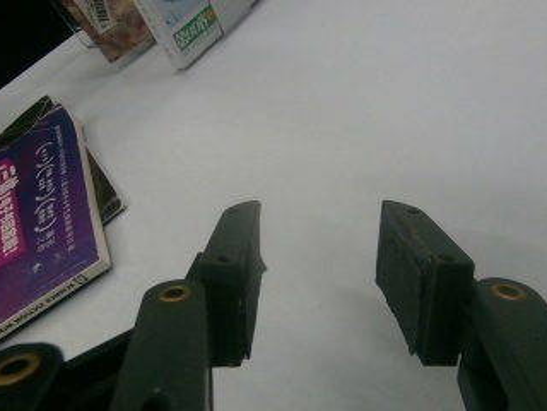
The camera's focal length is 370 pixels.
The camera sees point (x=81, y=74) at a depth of 403 mm.
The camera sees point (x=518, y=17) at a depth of 203 mm.
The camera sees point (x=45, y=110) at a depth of 334 mm.
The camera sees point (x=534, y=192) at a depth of 135 mm.
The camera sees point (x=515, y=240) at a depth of 127 mm.
